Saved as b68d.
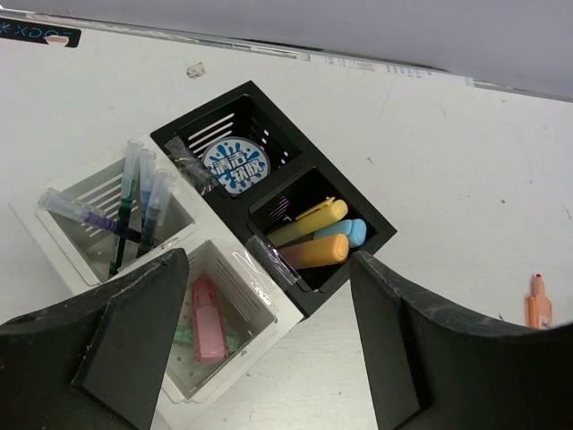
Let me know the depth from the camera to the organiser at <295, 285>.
About 25.2 centimetres
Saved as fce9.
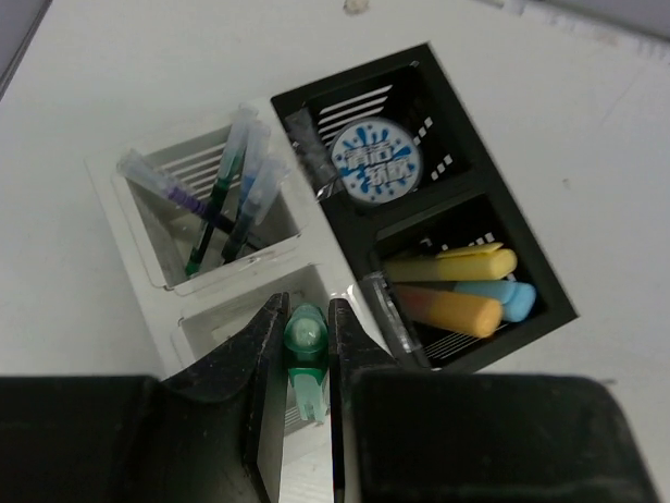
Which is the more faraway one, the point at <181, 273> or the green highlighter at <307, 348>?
The point at <181, 273>
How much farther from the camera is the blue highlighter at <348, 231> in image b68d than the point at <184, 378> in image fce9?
20.2 centimetres
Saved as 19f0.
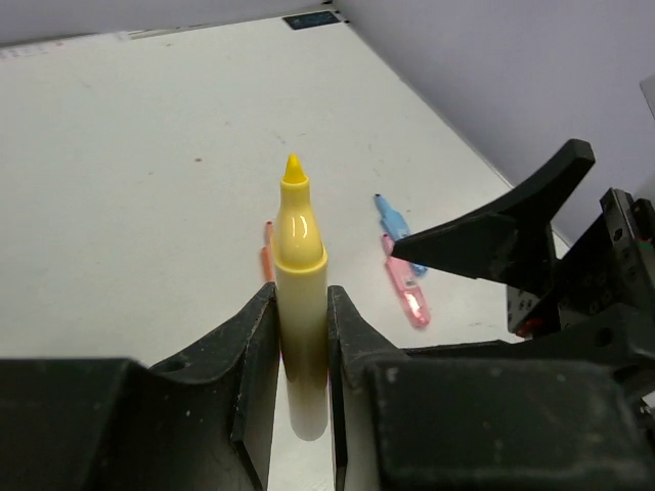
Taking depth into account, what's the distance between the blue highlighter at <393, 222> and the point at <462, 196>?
About 14.0 centimetres
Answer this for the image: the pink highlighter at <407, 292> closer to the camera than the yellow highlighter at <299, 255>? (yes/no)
No
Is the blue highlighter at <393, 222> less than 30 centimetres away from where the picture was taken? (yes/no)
No
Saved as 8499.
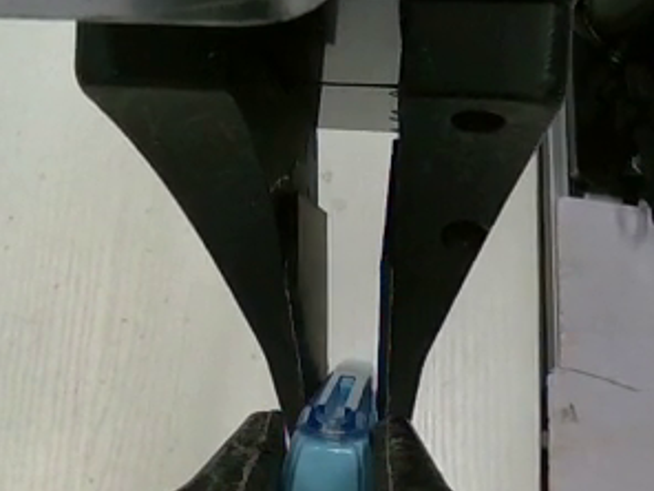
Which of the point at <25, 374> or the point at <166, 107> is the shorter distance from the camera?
The point at <166, 107>
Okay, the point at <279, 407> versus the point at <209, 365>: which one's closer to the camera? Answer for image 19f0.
The point at <209, 365>
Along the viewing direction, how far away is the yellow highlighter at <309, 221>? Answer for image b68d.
About 29.7 centimetres
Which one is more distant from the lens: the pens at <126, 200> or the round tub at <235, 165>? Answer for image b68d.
The round tub
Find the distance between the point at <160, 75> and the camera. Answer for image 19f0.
About 51.5 centimetres
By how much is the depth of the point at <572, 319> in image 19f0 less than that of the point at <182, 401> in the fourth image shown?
19.2 centimetres
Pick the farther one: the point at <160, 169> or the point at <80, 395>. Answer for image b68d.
The point at <160, 169>
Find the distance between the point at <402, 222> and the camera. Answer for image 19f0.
About 49.2 centimetres
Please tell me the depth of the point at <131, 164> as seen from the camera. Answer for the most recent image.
About 41.5 centimetres
